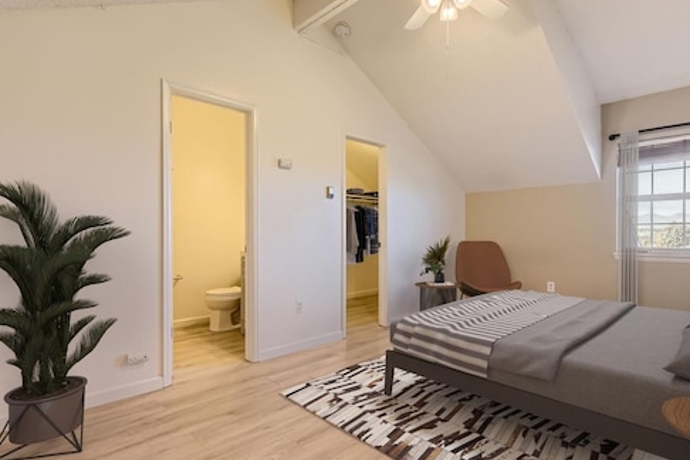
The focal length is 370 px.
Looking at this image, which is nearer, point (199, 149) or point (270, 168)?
point (270, 168)

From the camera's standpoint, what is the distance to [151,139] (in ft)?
8.75

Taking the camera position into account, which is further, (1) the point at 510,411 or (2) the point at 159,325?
(2) the point at 159,325

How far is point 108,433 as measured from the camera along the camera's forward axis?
2.08 m

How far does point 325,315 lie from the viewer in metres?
3.64

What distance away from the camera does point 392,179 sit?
430cm

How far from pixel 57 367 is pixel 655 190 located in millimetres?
5267

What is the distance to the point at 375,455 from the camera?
5.94 feet

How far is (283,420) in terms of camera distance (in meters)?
2.17

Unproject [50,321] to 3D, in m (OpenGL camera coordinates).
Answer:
(-1.46, -0.46, -1.93)

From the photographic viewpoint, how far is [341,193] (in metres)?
3.81

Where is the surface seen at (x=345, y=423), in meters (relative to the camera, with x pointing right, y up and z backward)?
(0.01, -1.11, -2.10)

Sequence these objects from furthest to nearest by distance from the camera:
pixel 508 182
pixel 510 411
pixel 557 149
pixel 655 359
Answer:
1. pixel 508 182
2. pixel 557 149
3. pixel 510 411
4. pixel 655 359

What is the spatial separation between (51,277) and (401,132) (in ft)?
11.8

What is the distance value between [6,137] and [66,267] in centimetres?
88

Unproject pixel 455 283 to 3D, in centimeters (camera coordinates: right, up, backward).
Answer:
(147, -71, -483)

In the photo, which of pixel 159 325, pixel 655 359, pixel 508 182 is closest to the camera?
pixel 655 359

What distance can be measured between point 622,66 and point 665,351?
2940 mm

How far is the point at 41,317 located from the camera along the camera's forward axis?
187cm

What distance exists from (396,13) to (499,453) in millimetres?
3352

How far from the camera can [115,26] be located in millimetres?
2553

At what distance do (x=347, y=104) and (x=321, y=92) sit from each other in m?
0.33

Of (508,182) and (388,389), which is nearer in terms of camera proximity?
(388,389)
